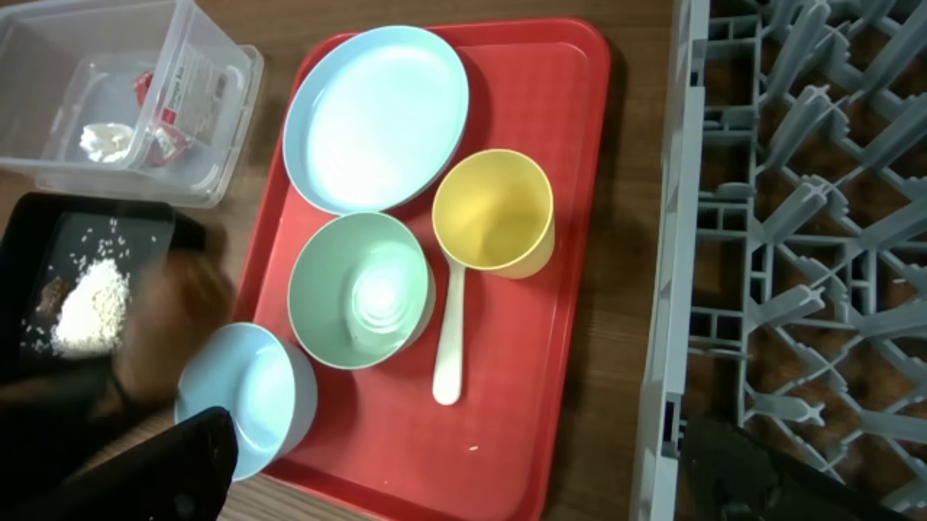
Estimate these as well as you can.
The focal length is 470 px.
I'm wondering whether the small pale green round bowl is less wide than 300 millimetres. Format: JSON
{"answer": true}
